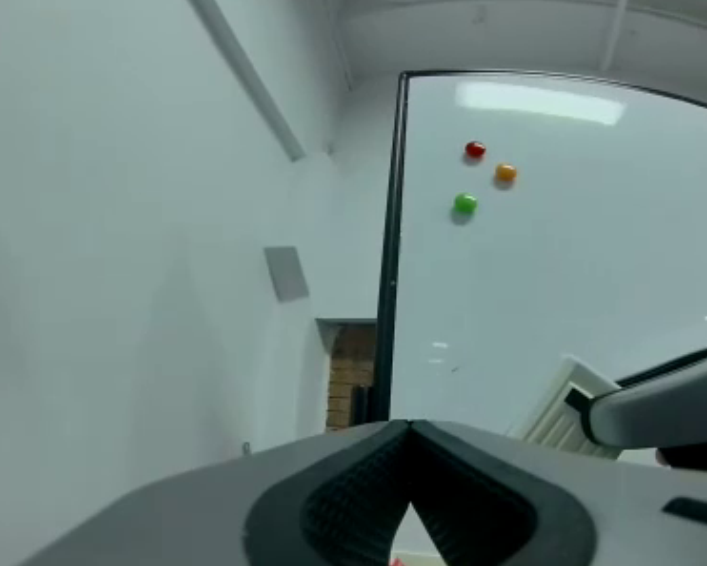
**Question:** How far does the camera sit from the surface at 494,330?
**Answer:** 269 mm

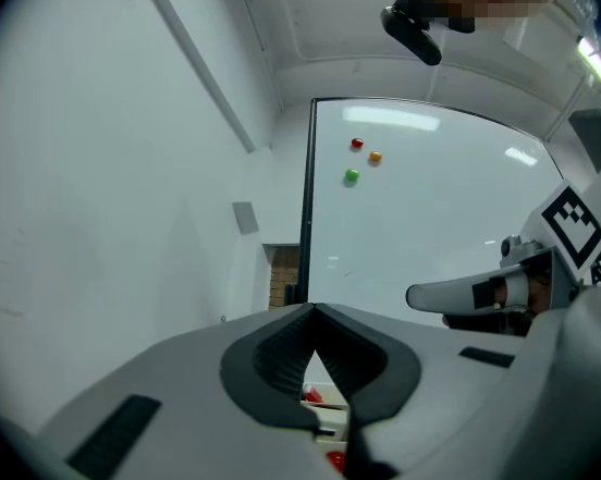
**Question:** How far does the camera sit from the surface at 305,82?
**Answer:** 1255 mm

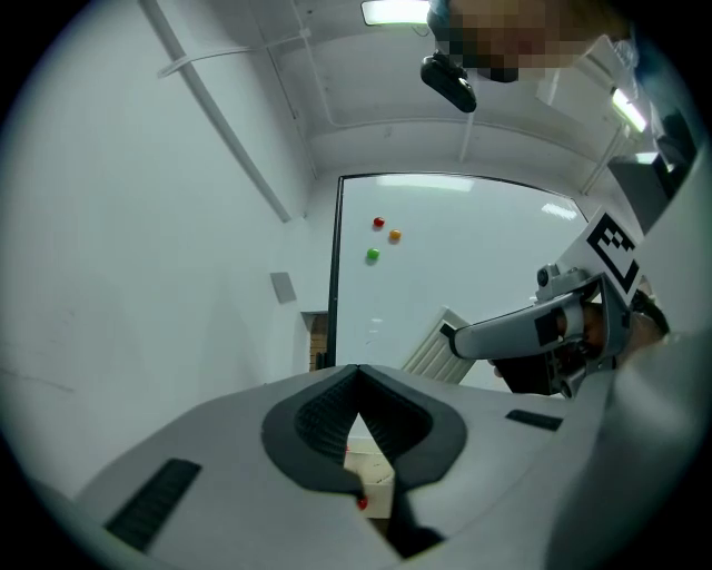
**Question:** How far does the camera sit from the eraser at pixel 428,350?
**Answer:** 135 mm

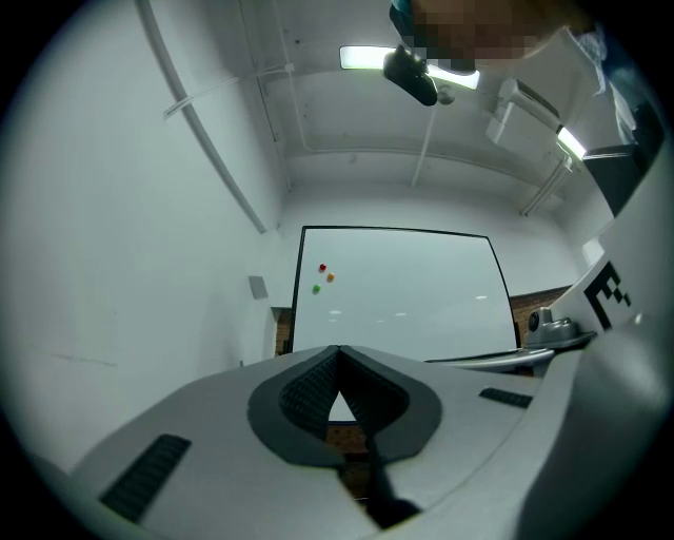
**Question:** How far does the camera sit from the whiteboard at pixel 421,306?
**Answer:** 639 mm

